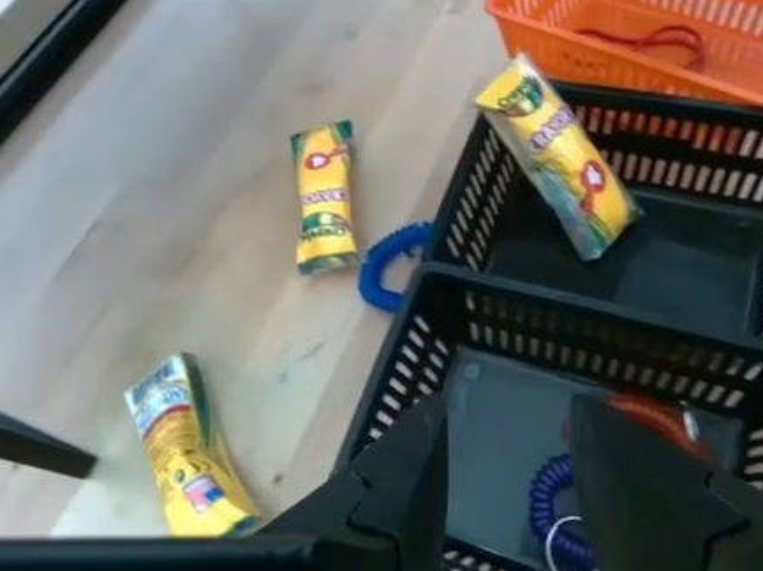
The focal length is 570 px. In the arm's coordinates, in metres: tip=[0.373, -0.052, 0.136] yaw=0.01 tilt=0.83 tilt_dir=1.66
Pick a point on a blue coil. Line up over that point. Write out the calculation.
Blue coil: at (555, 474)
Where the gripper would land: (508, 517)
Error right in the picture ≈ 0.020 m
Error up in the picture ≈ 0.016 m
Picture right, in the arm's axes = (cos(yaw), sin(yaw)) = (cos(0.01), sin(0.01)) = (1.000, 0.010)
Picture up, in the arm's axes = (-sin(yaw), cos(yaw)) = (-0.010, 1.000)
Move = error right · picture right + error up · picture up = 0.020 · (1.000, 0.010) + 0.016 · (-0.010, 1.000) = (0.020, 0.016) m
Goal = tip + move = (0.373, -0.052) + (0.020, 0.016) = (0.393, -0.036) m
Distance to move = √(0.020² + 0.016²) = 0.026 m
Lined up already (within 0.02 m)? 0.026 ≥ 0.02, so no
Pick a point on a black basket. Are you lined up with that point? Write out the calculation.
Black basket: at (501, 342)
Where the gripper would land: (508, 517)
Error right in the picture ≈ 0.000 m
Error up in the picture ≈ 0.072 m
Picture right, in the arm's axes = (cos(yaw), sin(yaw)) = (cos(0.01), sin(0.01)) = (1.000, 0.010)
Picture up, in the arm's axes = (-sin(yaw), cos(yaw)) = (-0.010, 1.000)
Move = error right · picture right + error up · picture up = 0.000 · (1.000, 0.010) + 0.072 · (-0.010, 1.000) = (-0.001, 0.072) m
Goal = tip + move = (0.373, -0.052) + (-0.001, 0.072) = (0.372, 0.020) m
Distance to move = √((-0.001)² + 0.072²) = 0.072 m
Lined up (within 0.02 m)? 0.072 ≥ 0.02, so no
